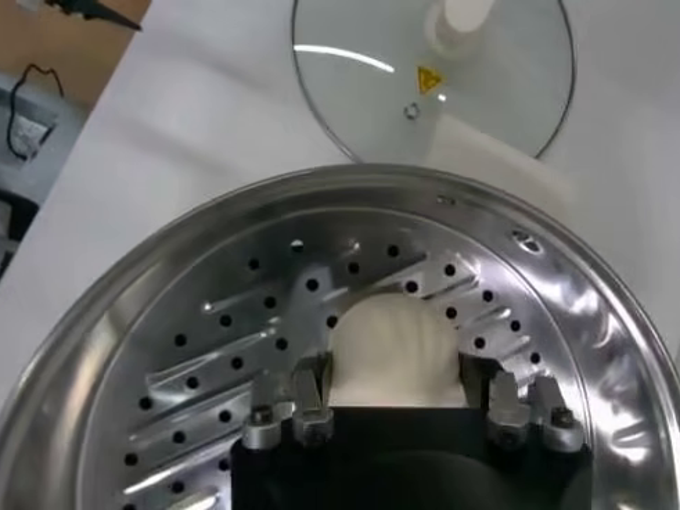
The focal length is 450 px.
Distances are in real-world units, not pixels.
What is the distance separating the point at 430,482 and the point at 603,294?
0.128 m

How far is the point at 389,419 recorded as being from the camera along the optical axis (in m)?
0.158

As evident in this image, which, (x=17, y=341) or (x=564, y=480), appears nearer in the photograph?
(x=564, y=480)

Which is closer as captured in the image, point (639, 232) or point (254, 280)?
point (254, 280)

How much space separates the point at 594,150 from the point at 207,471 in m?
0.446

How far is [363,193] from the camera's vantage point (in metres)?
0.199

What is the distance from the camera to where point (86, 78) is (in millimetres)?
1135

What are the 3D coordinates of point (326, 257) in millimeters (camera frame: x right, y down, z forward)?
(-7, 1, 238)

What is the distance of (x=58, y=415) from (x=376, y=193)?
0.523 feet

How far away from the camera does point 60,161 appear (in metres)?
0.877

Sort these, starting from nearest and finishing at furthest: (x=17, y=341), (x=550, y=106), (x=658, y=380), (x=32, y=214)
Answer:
(x=658, y=380)
(x=17, y=341)
(x=550, y=106)
(x=32, y=214)

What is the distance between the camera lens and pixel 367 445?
0.480ft

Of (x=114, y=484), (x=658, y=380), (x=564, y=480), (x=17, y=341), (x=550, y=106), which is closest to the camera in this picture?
(x=564, y=480)

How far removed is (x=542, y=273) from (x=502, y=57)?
12.05 inches

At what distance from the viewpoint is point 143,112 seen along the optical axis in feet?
1.304

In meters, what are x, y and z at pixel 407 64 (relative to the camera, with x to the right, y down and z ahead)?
(0.065, -0.181, 0.427)

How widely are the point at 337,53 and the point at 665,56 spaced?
1.184 ft

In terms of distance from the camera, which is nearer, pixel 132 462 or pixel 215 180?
pixel 132 462

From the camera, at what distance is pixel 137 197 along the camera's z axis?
39.0cm

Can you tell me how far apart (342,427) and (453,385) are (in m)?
0.090

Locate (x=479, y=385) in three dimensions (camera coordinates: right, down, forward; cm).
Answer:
(6.1, 5.7, 19.3)

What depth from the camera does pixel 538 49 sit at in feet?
1.455

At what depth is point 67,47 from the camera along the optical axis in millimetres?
1139
